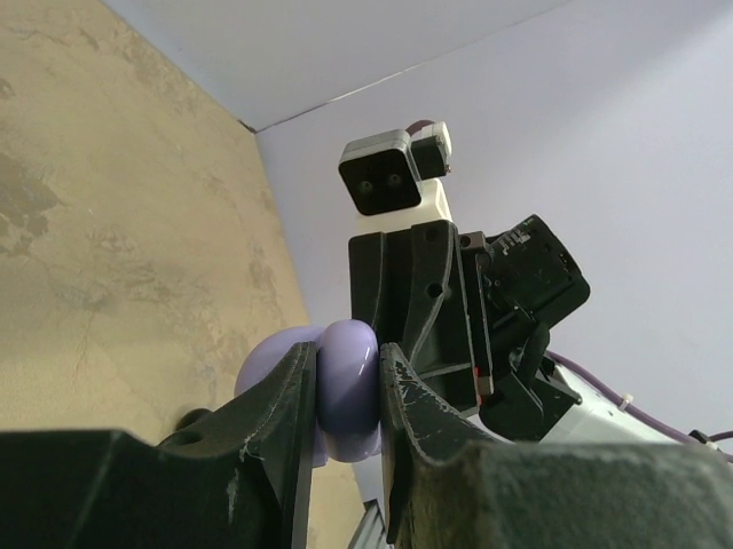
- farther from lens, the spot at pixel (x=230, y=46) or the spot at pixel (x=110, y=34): spot at pixel (x=230, y=46)
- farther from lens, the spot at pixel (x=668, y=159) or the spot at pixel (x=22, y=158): spot at pixel (x=668, y=159)
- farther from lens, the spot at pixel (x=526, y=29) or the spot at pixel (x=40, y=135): spot at pixel (x=526, y=29)
